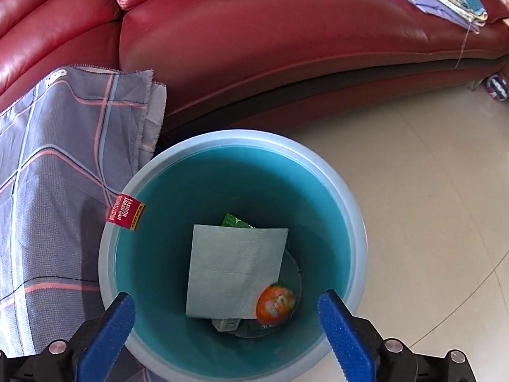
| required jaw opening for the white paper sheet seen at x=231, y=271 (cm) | 11.8 |
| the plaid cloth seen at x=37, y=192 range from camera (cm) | 19.4 |
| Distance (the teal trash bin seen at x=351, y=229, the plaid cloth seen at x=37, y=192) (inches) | 11.2 |
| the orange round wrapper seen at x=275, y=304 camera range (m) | 0.324 |
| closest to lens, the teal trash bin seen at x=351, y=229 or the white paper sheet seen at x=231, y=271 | teal trash bin |
